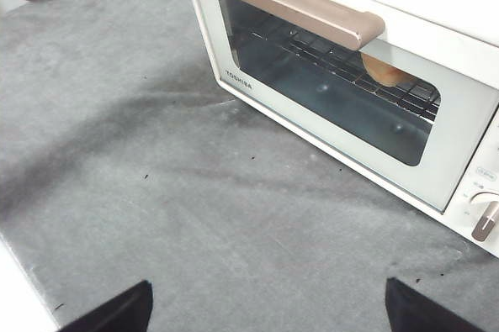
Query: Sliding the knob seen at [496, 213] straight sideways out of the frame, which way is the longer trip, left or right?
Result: Left
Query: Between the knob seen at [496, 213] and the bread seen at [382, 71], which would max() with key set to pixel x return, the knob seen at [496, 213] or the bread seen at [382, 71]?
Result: The knob
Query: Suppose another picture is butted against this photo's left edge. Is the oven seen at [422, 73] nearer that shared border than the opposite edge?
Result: No
